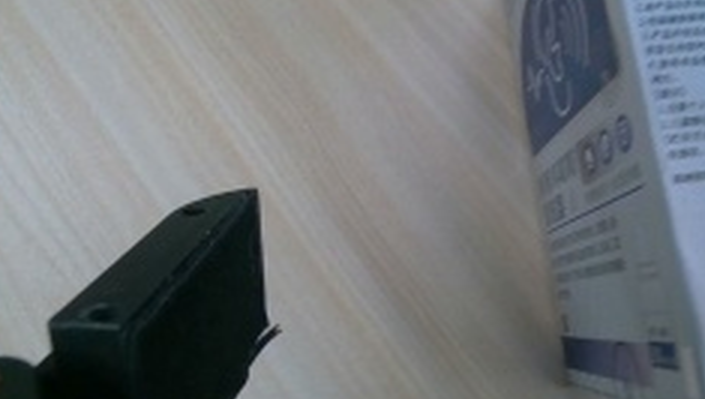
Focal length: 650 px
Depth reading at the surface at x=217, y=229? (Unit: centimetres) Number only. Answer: 8.3
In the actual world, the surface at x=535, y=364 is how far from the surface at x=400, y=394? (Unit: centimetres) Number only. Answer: 4.1
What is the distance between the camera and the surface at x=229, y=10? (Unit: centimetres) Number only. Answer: 21.3
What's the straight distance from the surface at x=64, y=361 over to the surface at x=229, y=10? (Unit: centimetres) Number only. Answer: 16.5
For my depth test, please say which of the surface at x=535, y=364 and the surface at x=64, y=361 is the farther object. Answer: surface at x=535, y=364
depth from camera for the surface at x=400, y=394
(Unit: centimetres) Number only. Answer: 19.2
